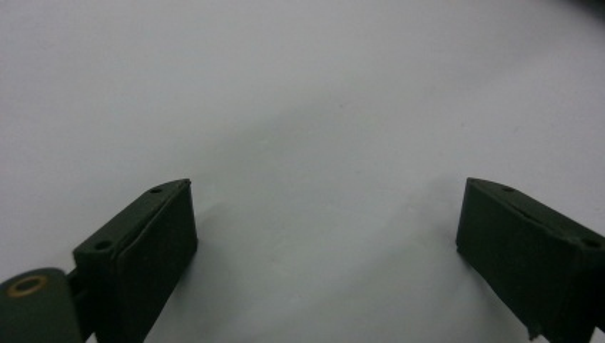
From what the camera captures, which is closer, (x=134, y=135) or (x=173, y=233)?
(x=173, y=233)

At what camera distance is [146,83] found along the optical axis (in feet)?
0.44

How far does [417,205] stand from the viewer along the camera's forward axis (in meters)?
0.11

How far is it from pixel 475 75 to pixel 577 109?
43 millimetres

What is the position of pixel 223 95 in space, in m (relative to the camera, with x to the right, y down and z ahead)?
(-0.034, -0.032, 0.131)

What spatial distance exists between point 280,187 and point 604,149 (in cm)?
12.8

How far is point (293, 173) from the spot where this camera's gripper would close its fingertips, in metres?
0.01

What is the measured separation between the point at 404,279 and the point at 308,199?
4.0cm

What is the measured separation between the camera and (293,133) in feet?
0.40

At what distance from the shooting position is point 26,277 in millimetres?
52

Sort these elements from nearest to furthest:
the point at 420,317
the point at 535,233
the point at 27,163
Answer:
the point at 535,233 → the point at 420,317 → the point at 27,163

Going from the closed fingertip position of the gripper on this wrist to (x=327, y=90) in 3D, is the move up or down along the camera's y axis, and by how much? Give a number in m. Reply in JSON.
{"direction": "up", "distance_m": 0.042}

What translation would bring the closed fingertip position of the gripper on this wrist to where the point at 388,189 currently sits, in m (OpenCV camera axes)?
(0.021, -0.001, -0.002)

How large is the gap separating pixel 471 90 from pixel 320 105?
0.07 meters

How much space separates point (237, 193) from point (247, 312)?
3.9cm

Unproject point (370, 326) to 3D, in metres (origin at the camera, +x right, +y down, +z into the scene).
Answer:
(0.020, 0.045, 0.090)

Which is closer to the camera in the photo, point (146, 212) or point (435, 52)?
point (146, 212)

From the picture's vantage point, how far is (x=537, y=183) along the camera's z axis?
11.3cm

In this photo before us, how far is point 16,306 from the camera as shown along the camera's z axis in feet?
0.15

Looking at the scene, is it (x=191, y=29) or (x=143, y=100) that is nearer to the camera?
(x=143, y=100)

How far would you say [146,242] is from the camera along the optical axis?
63mm

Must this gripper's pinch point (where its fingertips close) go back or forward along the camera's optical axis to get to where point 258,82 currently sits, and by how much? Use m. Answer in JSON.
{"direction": "forward", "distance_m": 0.022}

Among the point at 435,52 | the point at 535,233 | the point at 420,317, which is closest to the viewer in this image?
the point at 535,233

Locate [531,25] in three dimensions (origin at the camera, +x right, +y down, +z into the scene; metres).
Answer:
(0.118, -0.076, 0.158)

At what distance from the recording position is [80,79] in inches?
5.27

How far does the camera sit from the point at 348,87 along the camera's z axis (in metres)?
0.14
